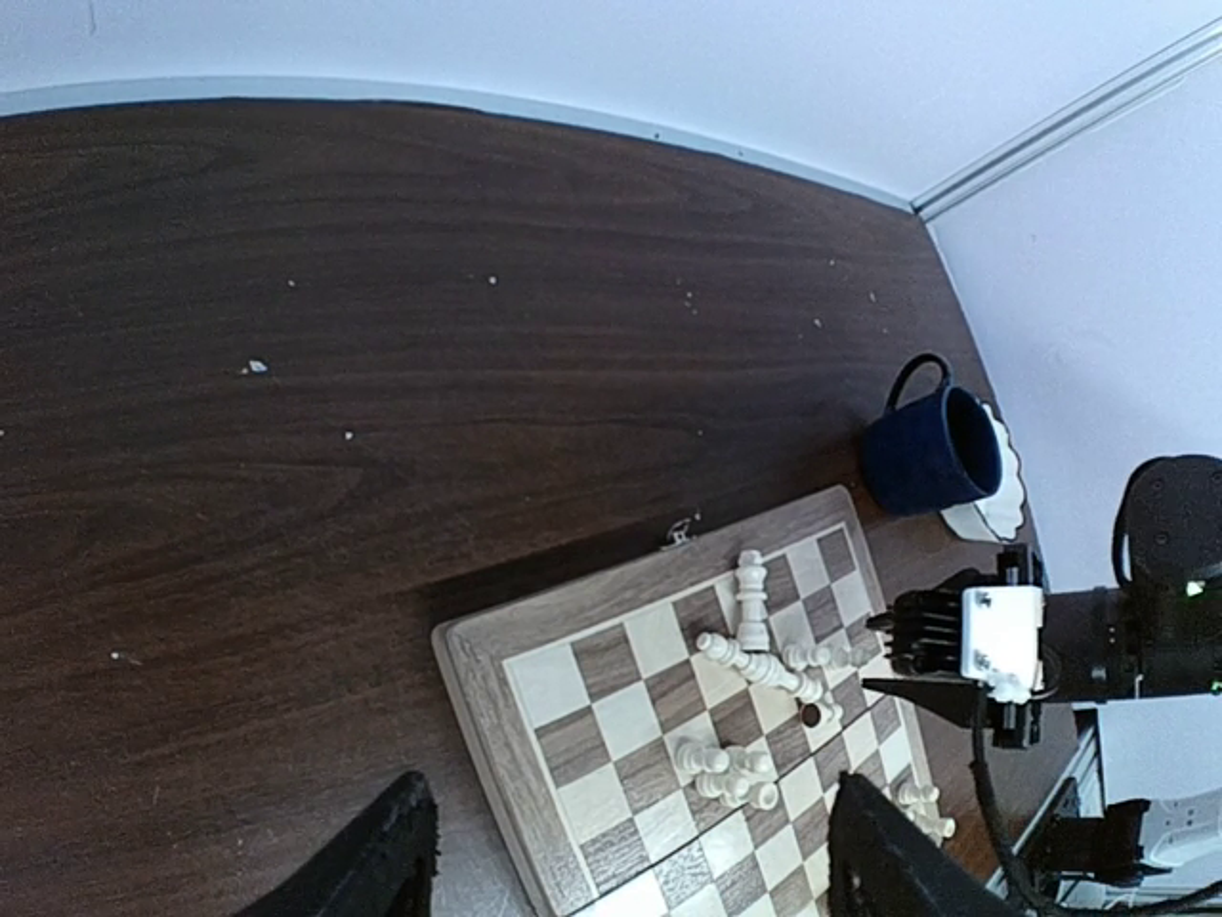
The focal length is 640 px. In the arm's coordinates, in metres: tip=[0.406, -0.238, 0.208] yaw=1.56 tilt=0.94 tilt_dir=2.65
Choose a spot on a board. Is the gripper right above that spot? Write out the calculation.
Board: at (579, 682)
Where the gripper would land: (388, 741)
Offset right in the picture ≈ 0.080 m
Offset up in the picture ≈ 0.031 m
Picture right, in the arm's axes = (cos(yaw), sin(yaw)) = (cos(1.56), sin(1.56)) = (0.011, 1.000)
Picture up, in the arm's axes = (-sin(yaw), cos(yaw)) = (-1.000, 0.011)
Move = offset right × picture right + offset up × picture up = 0.080 × (0.011, 1.000) + 0.031 × (-1.000, 0.011) = (-0.030, 0.080) m
Goal = tip + move = (0.406, -0.238) + (-0.030, 0.080) = (0.376, -0.158) m
Length of the move = √((-0.030)² + 0.080²) = 0.085 m
Lined up (within 0.02 m)? 0.085 ≥ 0.02, so no
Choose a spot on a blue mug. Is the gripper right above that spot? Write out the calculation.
Blue mug: at (930, 457)
Where the gripper would land: (388, 741)
Offset right in the picture ≈ 0.329 m
Offset up in the picture ≈ 0.183 m
Picture right, in the arm's axes = (cos(yaw), sin(yaw)) = (cos(1.56), sin(1.56)) = (0.011, 1.000)
Picture up, in the arm's axes = (-sin(yaw), cos(yaw)) = (-1.000, 0.011)
Move = offset right × picture right + offset up × picture up = 0.329 × (0.011, 1.000) + 0.183 × (-1.000, 0.011) = (-0.179, 0.331) m
Goal = tip + move = (0.406, -0.238) + (-0.179, 0.331) = (0.227, 0.093) m
Length of the move = √((-0.179)² + 0.331²) = 0.376 m
Lined up (within 0.02 m)? 0.376 ≥ 0.02, so no
